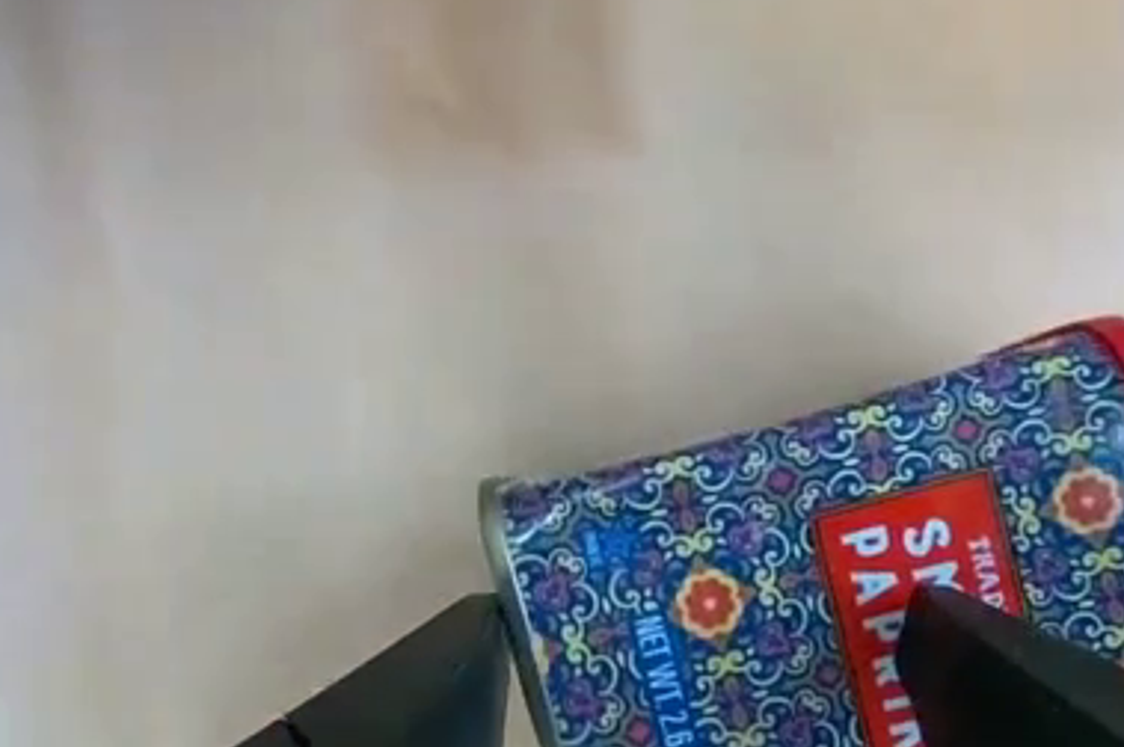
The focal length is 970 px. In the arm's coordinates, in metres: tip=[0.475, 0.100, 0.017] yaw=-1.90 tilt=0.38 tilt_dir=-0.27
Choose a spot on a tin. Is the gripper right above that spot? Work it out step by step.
Tin: pixel (882, 665)
Going straight down, the gripper lands at: (732, 640)
Error right in the image: about 0.015 m
Error up in the image: about -0.001 m
Image right, in the arm's axes = (cos(yaw), sin(yaw)) = (cos(-1.90), sin(-1.90)) = (-0.323, -0.946)
Image up, in the arm's axes = (-sin(yaw), cos(yaw)) = (0.946, -0.323)
Move = error right * image right + error up * image up = 0.015 * (-0.323, -0.946) + (-0.001) * (0.946, -0.323) = (-0.006, -0.014) m
New position = tip + move = (0.475, 0.100) + (-0.006, -0.014) = (0.469, 0.086) m
Length of the move = sqrt((-0.006)^2 + (-0.014)^2) = 0.015 m
Lined up (within 0.02 m)? 0.015 < 0.02, so yes
